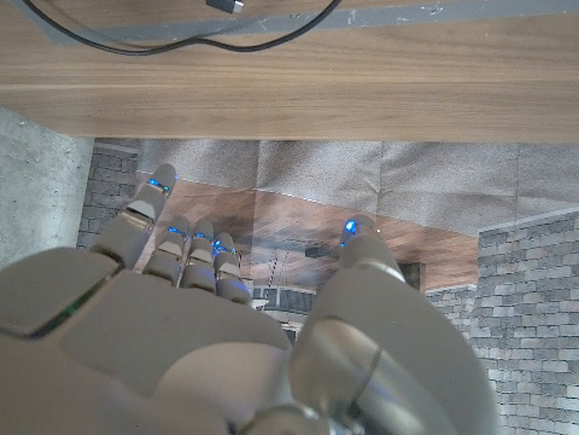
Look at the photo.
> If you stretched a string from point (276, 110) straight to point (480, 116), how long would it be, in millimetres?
Somewhere around 271 mm.
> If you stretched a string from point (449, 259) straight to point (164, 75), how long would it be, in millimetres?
Somewhere around 508 mm.
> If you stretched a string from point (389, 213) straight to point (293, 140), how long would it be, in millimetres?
Somewhere around 206 mm.
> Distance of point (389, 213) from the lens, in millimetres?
Estimated at 504 mm.
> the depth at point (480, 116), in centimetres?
Close to 40.0 cm.
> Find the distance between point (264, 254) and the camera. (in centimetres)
Estimated at 47.6 cm.
